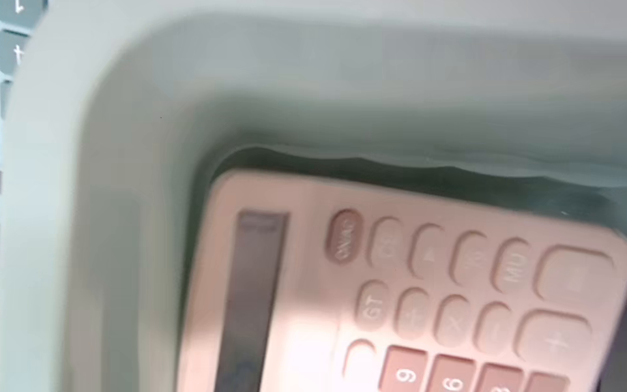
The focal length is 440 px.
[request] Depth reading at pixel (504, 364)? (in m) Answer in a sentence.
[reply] From where the picture was taken, pixel (504, 364) is about 0.160 m away.
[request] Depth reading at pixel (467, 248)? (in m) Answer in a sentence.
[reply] From where the picture was taken, pixel (467, 248) is about 0.154 m away.
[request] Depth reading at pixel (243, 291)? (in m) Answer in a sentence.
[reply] From where the picture was taken, pixel (243, 291) is about 0.144 m away.
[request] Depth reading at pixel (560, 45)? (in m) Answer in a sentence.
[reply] From where the picture was taken, pixel (560, 45) is about 0.075 m away.
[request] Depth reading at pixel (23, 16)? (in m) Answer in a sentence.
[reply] From where the picture was taken, pixel (23, 16) is about 0.148 m away.
